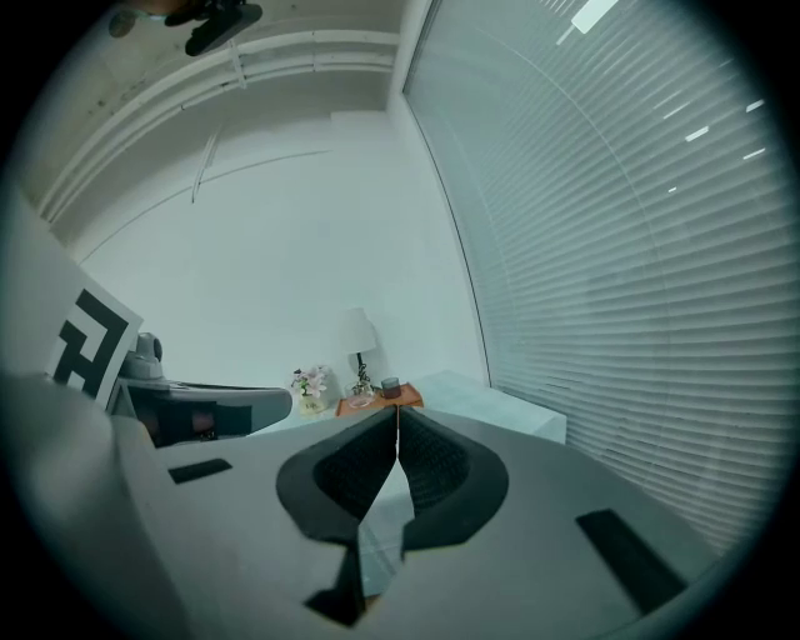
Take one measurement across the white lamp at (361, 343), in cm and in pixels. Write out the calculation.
Real size ≈ 12.6 cm
Endpoints: (346, 352), (375, 337)
Size in the image = √((375 − 346)² + (352 − 337)²) = 33 px
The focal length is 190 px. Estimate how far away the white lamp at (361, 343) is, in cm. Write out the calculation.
Depth = focal length × real size / size in the image = 190 × 12.6 / 33 = 72.5 cm
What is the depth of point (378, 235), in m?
0.89
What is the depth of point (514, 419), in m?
0.37
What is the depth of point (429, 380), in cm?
79.8
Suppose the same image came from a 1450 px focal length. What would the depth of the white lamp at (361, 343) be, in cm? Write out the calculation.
Depth = focal length × real size / size in the image = 1450 × 12.6 / 33 = 553.6 cm
